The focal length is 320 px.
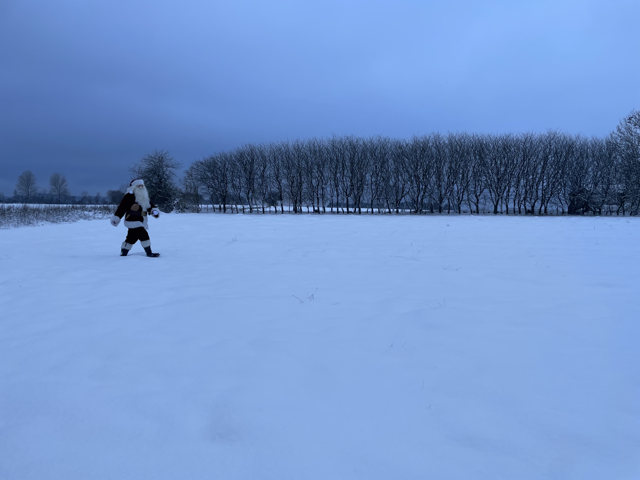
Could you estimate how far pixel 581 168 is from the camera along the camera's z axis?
36.4 m

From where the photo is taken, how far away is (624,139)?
2627 cm

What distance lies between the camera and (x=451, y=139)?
131ft

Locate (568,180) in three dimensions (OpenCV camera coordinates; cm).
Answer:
(2874, -692, 3712)

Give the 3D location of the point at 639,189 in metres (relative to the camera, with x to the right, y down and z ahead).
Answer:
(26.59, -4.18, 26.78)

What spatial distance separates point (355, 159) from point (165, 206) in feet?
81.2

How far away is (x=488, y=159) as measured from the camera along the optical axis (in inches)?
1543

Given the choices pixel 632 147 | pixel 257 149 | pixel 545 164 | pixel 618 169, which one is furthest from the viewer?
pixel 257 149

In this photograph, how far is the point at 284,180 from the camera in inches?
1793

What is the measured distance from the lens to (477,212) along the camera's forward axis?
4000 cm

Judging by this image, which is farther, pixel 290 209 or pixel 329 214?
pixel 290 209

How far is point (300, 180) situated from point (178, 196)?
52.0ft

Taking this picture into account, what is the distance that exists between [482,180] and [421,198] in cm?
741

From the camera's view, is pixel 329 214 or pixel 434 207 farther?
pixel 434 207

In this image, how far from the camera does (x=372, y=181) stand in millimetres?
43219

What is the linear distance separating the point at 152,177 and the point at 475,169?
39.0m

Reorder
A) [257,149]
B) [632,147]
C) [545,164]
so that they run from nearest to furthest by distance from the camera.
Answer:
1. [632,147]
2. [545,164]
3. [257,149]

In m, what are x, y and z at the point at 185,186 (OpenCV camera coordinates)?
(-19.40, -7.68, 46.22)

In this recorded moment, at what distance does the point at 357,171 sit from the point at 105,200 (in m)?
48.2

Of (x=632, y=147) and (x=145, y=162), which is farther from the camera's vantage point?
(x=145, y=162)

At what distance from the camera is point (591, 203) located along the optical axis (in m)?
35.7

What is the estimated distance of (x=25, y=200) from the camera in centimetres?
4491

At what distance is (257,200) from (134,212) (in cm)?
4036
